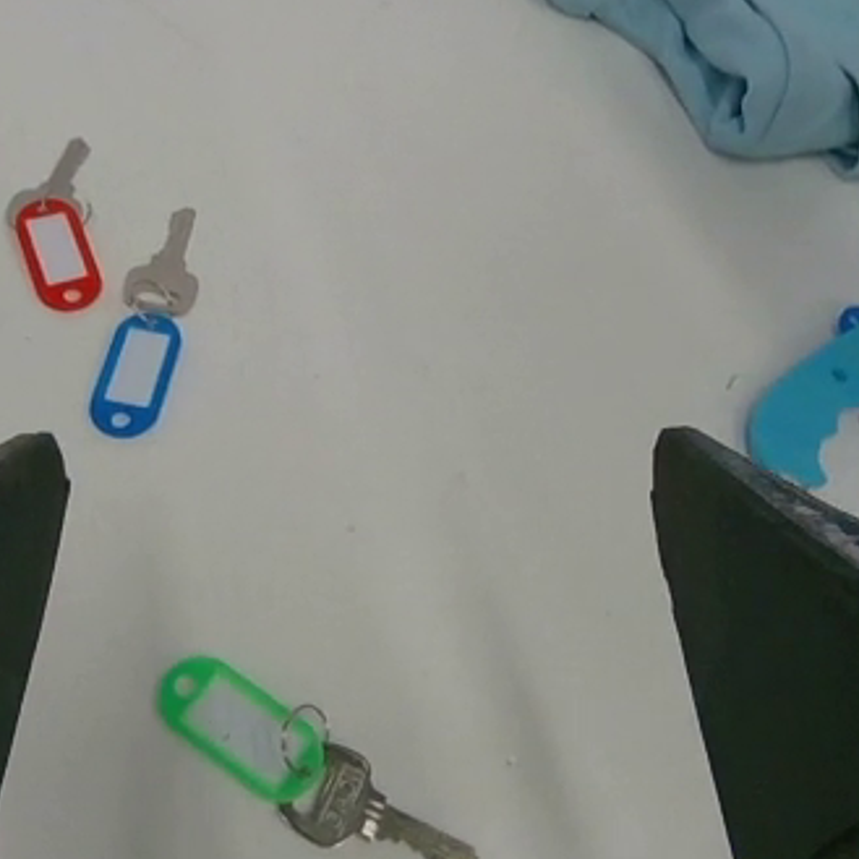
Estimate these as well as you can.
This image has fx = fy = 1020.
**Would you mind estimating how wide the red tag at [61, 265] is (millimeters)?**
22 millimetres

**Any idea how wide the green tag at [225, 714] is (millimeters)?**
21 millimetres

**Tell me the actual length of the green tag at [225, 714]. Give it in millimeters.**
49 millimetres

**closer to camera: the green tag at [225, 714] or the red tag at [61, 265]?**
the green tag

